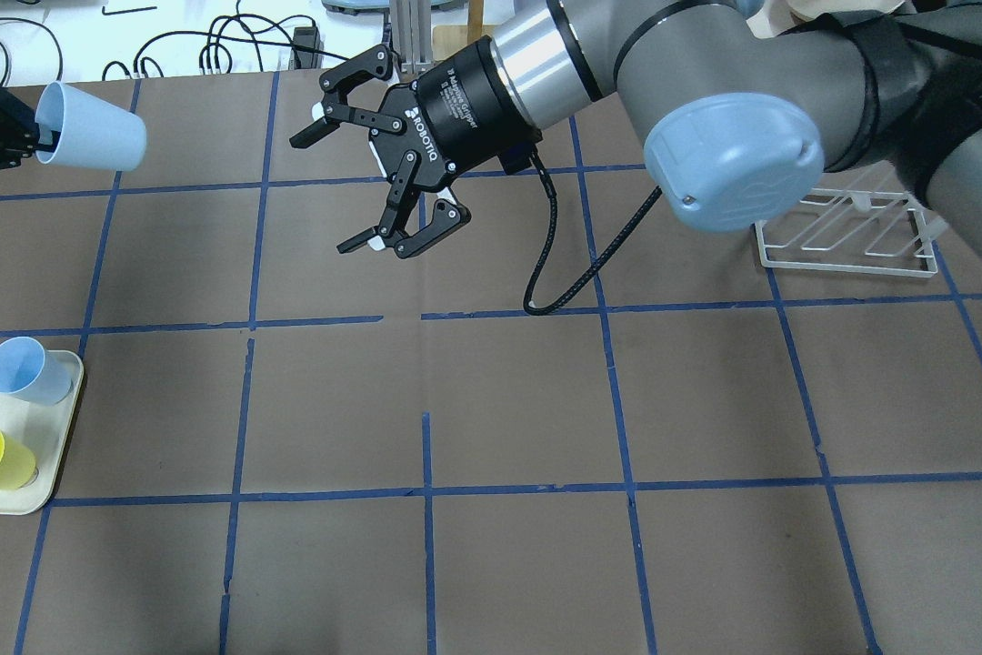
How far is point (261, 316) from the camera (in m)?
0.901
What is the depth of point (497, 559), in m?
0.748
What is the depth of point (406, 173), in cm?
46.0
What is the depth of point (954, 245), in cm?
87.7
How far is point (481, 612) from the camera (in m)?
0.722
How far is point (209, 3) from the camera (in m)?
1.287
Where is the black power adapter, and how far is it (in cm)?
(306, 51), 118.5 cm
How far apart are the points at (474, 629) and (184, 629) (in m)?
0.335
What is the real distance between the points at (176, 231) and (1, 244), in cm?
27.7
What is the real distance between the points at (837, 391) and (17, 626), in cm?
104.1
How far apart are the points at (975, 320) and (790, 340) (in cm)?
24.3
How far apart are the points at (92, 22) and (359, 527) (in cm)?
116.0
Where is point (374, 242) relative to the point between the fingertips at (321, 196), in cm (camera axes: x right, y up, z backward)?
4.3, -4.0, 1.9
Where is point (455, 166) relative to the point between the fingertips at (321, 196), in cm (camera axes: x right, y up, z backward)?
10.4, 0.9, 6.0
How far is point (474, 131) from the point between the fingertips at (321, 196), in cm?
14.4
